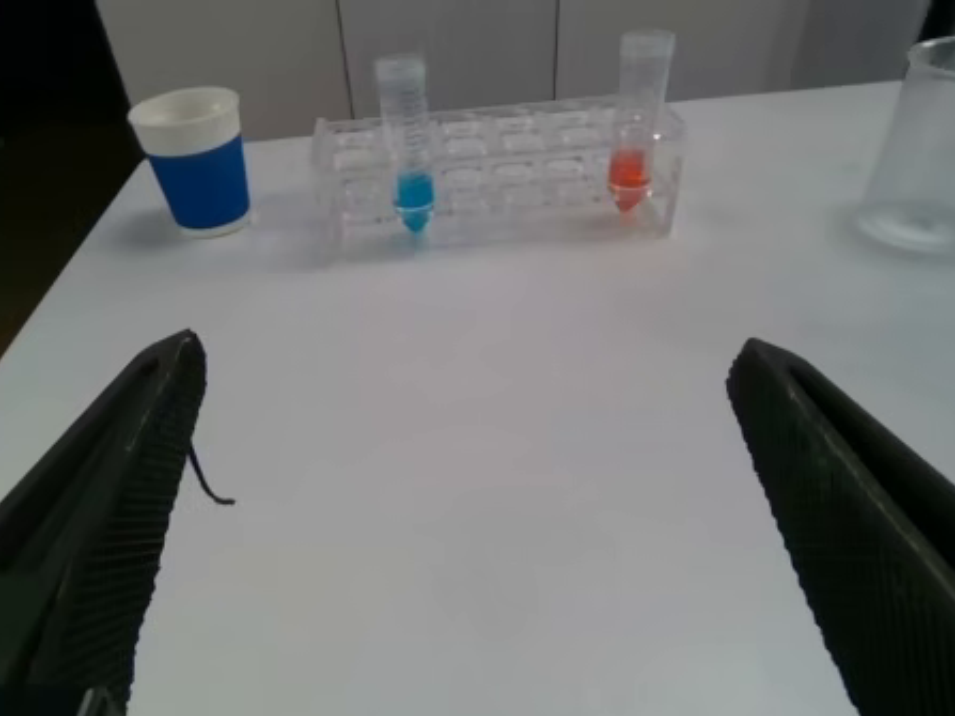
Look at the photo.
Can you tell whether the blue-and-white paper cup near (184, 120) is broader than 10 centimetres?
No.
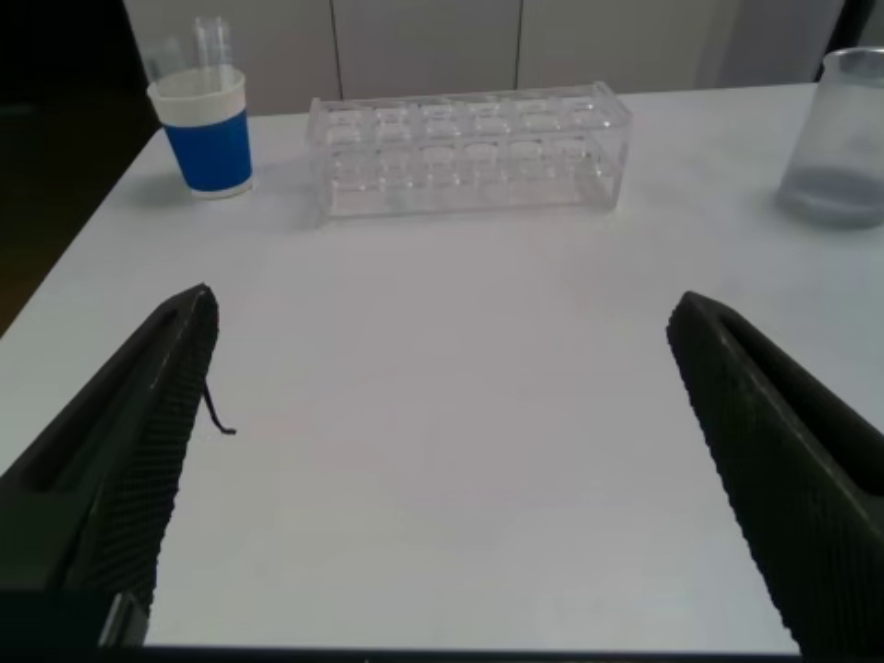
Can you tell whether the paper cup near (203, 116) is broader than 3 centimetres?
Yes.
